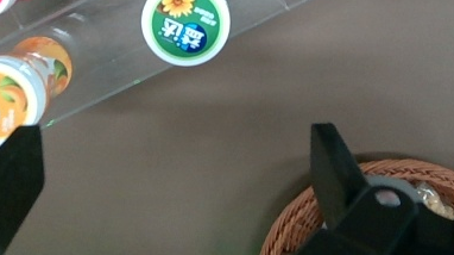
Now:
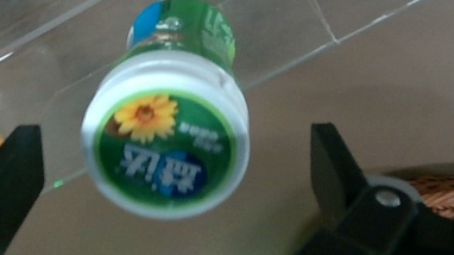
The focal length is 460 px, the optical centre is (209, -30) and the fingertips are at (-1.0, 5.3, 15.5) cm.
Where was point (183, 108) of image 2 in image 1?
out of view
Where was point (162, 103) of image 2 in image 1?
out of view
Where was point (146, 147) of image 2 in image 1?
[176, 20]
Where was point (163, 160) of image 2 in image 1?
[184, 28]
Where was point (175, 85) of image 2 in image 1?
out of view
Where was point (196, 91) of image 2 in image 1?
out of view
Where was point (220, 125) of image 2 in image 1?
[215, 10]
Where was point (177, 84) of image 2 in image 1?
out of view
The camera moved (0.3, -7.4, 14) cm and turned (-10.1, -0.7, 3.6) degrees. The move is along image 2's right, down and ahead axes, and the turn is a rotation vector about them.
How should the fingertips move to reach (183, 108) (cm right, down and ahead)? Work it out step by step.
Match in image 1: out of view, so can't triangulate
Estimated depth ≈ 14.1 cm
Right of the camera = (x - centre x) * depth / focal length = (183 - 209) * 14.1 / 460 = -0.8 cm
Down from the camera = (y - centre y) * depth / focal length = (108 - (-30)) * 14.1 / 460 = 4.2 cm
From the fingertips = (right, down, depth) - fingertips = (-0.8, 4.2, 14.1) - (-1.0, 5.3, 15.5) = (0.2, -1.1, -1.4) cm
Between the fingers? maybe
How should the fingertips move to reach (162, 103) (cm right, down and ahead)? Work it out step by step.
Match in image 1: out of view, so can't triangulate
Estimated depth ≈ 14.1 cm
Right of the camera = (x - centre x) * depth / focal length = (162 - 209) * 14.1 / 460 = -1.4 cm
Down from the camera = (y - centre y) * depth / focal length = (103 - (-30)) * 14.1 / 460 = 4.1 cm
From the fingertips = (right, down, depth) - fingertips = (-1.4, 4.1, 14.1) - (-1.0, 5.3, 15.5) = (-0.4, -1.2, -1.4) cm
Between the fingers? maybe
